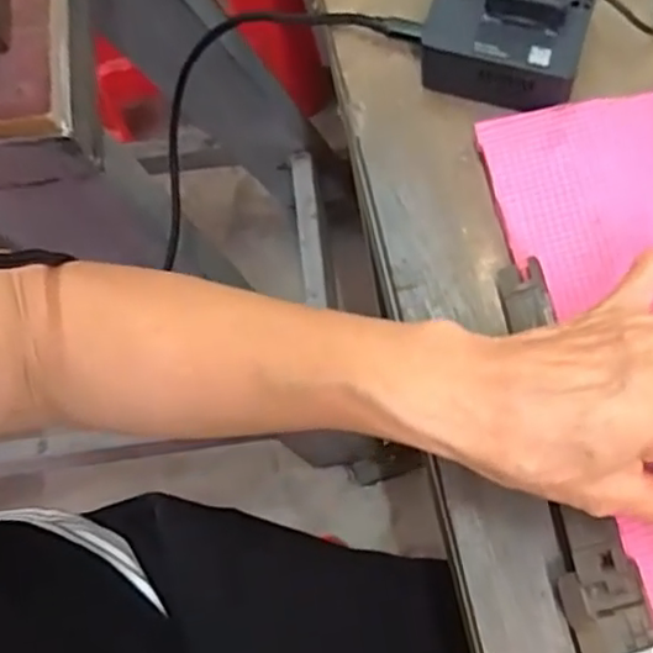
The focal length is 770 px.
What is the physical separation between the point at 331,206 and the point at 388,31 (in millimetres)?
761

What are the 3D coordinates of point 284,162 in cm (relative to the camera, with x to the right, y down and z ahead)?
(-4.8, -20.9, 104.6)

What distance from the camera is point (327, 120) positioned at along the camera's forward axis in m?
1.207

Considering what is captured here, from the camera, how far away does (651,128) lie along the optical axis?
0.374 meters

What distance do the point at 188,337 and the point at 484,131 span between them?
17.9cm

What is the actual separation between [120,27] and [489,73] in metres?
0.506

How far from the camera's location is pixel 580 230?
35.9 cm

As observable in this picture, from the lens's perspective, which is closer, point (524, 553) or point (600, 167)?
point (524, 553)

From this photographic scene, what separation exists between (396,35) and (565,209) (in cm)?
13.3

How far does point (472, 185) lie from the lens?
0.389 m

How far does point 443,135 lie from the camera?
398 millimetres

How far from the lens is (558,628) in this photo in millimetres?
308

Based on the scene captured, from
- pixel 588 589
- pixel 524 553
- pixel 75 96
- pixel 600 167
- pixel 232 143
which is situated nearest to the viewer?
pixel 588 589

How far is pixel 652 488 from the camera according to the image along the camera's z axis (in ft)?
0.913

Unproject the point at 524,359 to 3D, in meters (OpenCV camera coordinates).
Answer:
(0.074, 0.013, 0.280)

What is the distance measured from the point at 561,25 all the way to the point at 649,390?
204 mm

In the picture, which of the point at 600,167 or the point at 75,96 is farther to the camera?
the point at 75,96

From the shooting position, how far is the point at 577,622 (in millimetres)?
296

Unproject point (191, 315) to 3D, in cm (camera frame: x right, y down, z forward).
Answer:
(-5.2, -0.3, 32.3)

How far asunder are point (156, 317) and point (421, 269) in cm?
12.7

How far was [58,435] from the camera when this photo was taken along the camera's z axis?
0.949 metres

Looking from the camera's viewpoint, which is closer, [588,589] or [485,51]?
[588,589]

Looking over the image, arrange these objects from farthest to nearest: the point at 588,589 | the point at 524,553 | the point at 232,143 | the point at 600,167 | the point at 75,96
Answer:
the point at 232,143, the point at 75,96, the point at 600,167, the point at 524,553, the point at 588,589
